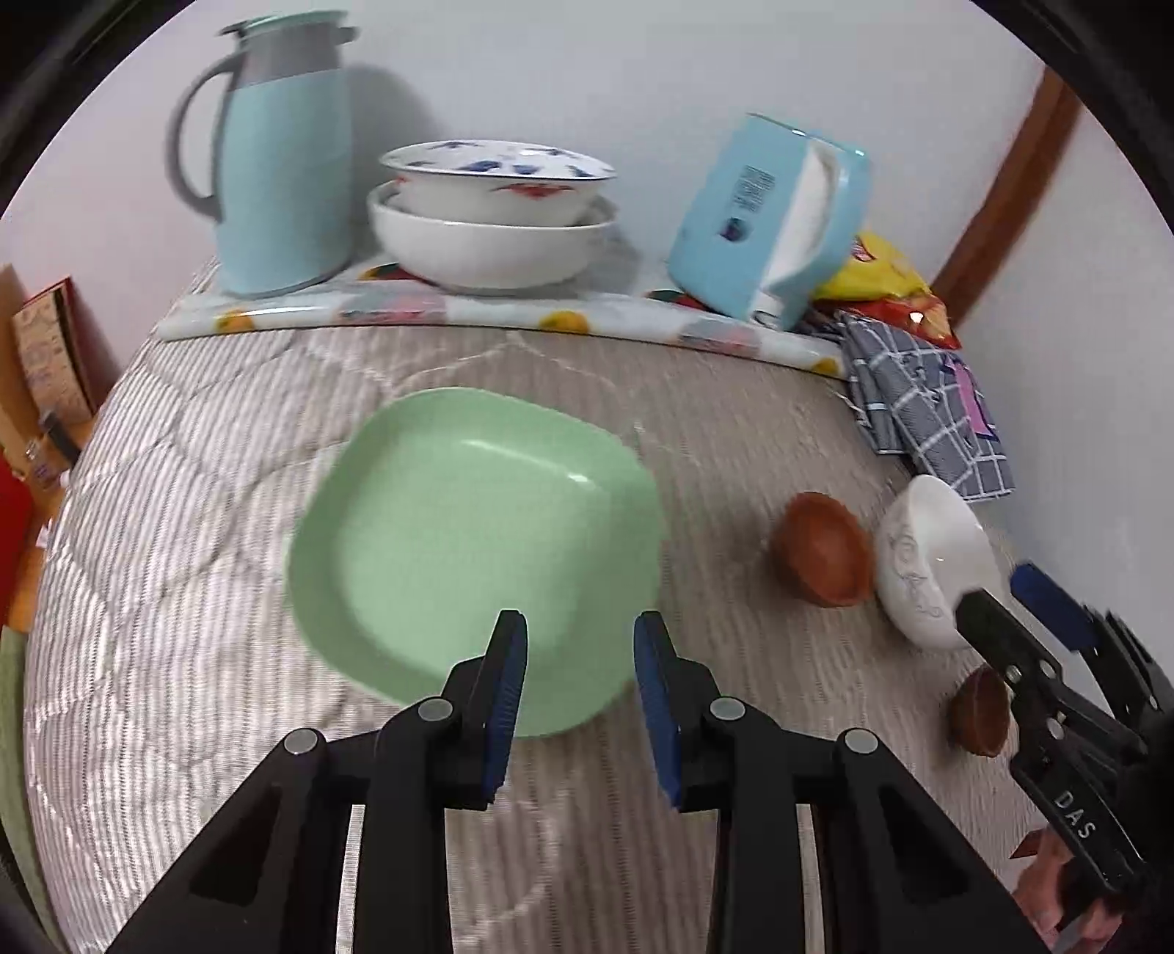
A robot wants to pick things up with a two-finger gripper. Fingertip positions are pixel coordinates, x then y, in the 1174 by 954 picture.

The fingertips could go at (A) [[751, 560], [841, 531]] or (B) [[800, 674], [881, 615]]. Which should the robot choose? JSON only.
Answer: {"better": "A", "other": "misses"}

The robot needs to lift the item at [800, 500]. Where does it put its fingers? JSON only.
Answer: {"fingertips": [[768, 503], [845, 625]]}

